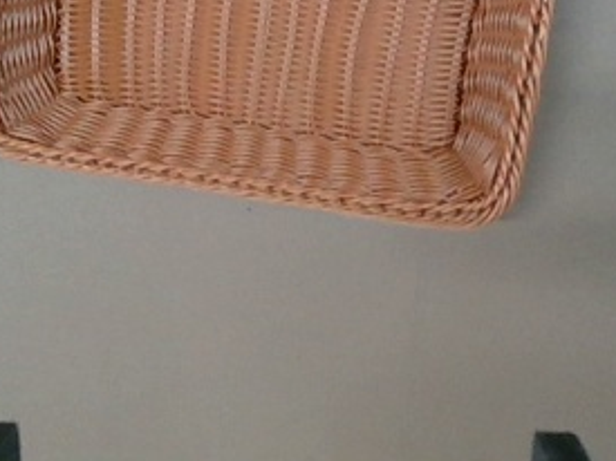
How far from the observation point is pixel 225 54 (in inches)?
22.38

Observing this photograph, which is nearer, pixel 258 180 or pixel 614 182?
pixel 258 180

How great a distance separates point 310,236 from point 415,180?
0.088 metres

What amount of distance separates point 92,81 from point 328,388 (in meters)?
0.268

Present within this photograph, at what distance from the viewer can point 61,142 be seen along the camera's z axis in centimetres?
54.5

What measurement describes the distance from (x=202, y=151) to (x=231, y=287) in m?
0.108

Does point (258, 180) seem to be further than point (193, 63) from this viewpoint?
No

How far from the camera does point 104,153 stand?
539 millimetres

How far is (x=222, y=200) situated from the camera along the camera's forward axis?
0.597 m

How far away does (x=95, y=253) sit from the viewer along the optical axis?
2.002 ft

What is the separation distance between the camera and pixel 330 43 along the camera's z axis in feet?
1.844

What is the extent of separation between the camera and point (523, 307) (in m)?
0.605

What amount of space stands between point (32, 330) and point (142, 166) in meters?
0.170

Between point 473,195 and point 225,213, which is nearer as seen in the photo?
point 473,195

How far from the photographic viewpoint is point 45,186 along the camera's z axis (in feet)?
1.969

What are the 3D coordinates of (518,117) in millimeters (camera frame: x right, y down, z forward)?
(126, -68, 513)

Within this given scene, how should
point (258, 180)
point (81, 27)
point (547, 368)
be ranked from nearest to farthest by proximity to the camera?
1. point (258, 180)
2. point (81, 27)
3. point (547, 368)

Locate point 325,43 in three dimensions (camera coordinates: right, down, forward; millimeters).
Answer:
(12, -123, 562)

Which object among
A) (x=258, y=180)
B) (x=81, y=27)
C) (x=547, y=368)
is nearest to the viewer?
(x=258, y=180)

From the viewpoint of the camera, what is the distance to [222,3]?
1.836 feet

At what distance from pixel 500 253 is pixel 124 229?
25.9 cm

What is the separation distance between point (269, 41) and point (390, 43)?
0.079m

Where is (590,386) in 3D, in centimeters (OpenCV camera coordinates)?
(19.9, 10.8, 61.6)
